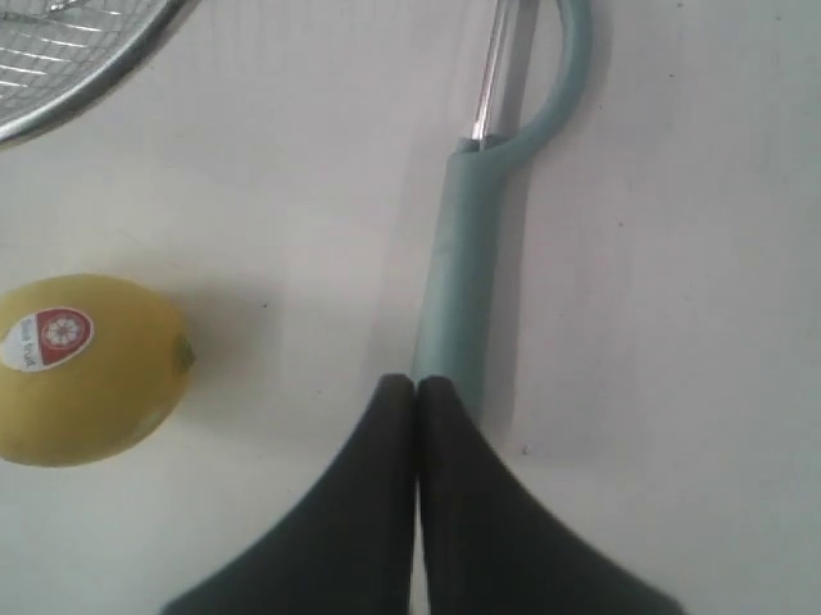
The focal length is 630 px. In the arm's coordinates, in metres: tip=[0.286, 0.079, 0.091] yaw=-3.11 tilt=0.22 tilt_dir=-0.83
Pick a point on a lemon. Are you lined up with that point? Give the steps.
Lemon: pixel (95, 349)
Where the gripper would land: (445, 349)
Offset right in the image ≈ -0.089 m
Offset up in the image ≈ 0.005 m
Image right, in the arm's axes = (cos(yaw), sin(yaw)) = (cos(-3.11), sin(-3.11)) = (-1.000, -0.032)
Image up, in the arm's axes = (-sin(yaw), cos(yaw)) = (0.032, -1.000)
Move = offset right · image right + offset up · image up = -0.089 · (-1.000, -0.032) + 0.005 · (0.032, -1.000) = (0.089, -0.002) m
Goal = tip + move = (0.286, 0.079) + (0.089, -0.002) = (0.375, 0.077) m
Distance to move = √(0.089² + (-0.002)²) = 0.089 m
Lined up (within 0.02 m)? 0.089 ≥ 0.02, so no
